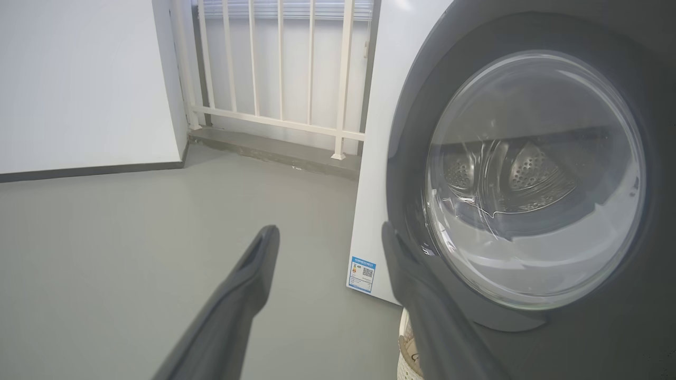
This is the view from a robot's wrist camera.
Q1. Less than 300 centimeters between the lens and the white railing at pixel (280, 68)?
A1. Yep

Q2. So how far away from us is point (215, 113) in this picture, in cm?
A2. 156 centimeters

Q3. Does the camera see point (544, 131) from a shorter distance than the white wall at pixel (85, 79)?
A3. Yep

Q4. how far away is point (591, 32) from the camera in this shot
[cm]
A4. 33 centimeters

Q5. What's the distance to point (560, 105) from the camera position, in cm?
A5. 41 centimeters

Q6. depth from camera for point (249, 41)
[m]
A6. 1.31 meters

